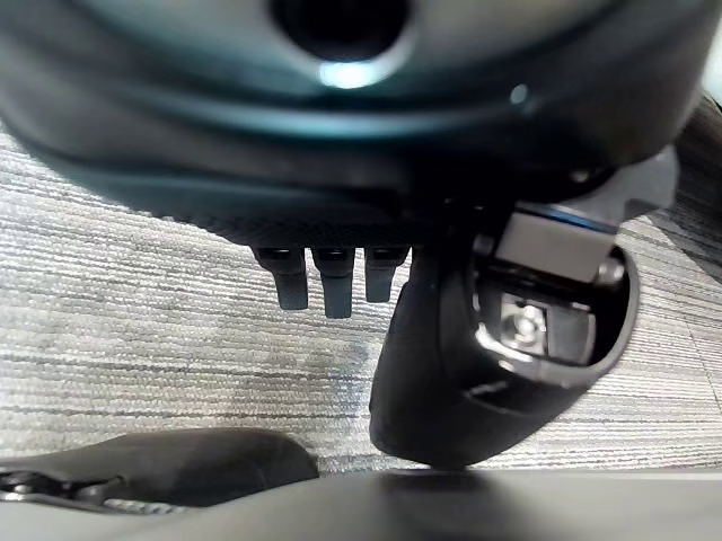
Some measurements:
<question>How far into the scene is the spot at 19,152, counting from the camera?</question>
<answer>20.5 cm.</answer>
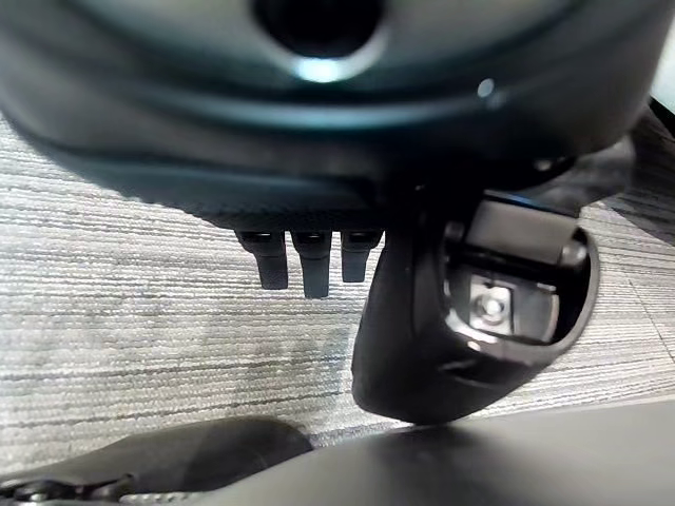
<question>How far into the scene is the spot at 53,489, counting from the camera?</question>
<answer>11.6 cm.</answer>
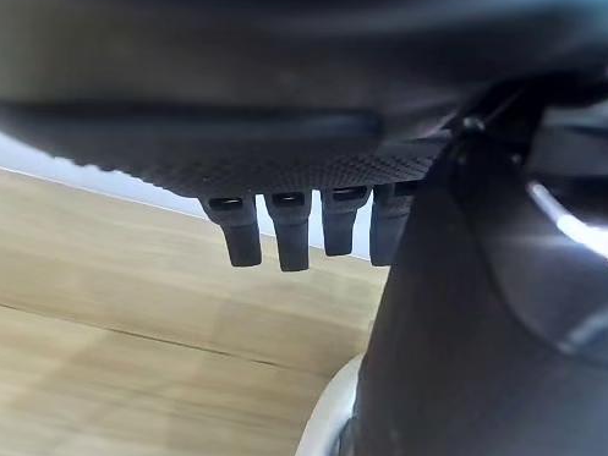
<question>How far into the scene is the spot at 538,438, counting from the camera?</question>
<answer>6.2 cm.</answer>
